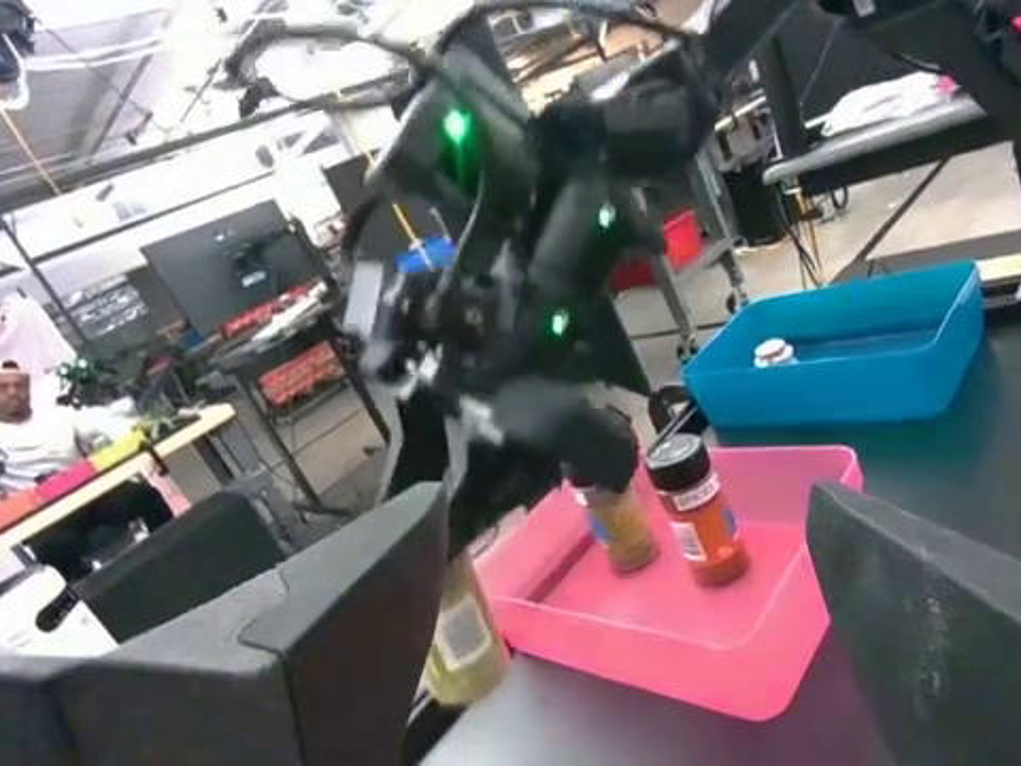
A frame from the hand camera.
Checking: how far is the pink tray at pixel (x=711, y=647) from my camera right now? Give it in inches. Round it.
I'd say 14 inches.
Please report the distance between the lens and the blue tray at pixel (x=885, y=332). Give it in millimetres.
Looks like 726 millimetres.
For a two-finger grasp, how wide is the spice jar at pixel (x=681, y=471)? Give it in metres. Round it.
It's about 0.04 metres across.
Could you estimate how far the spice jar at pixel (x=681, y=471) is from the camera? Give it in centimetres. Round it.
The camera is 47 centimetres from the spice jar at pixel (x=681, y=471).
